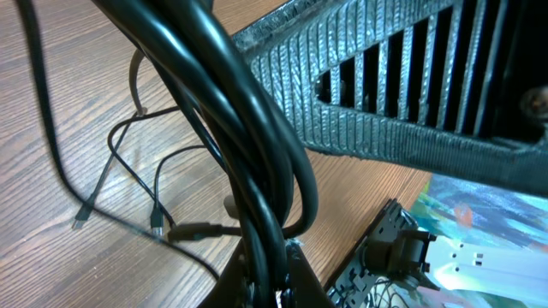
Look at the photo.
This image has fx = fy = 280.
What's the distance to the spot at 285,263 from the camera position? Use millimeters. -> Its depth is about 78 millimeters.
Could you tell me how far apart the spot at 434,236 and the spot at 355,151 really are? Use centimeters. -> 43.0 centimeters
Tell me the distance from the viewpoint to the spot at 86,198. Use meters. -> Looks like 0.384 meters.
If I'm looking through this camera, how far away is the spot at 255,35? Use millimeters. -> The camera is 88 millimeters from the spot at 255,35.
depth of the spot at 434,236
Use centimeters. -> Depth: 41.0 centimeters.
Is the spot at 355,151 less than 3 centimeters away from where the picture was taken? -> No
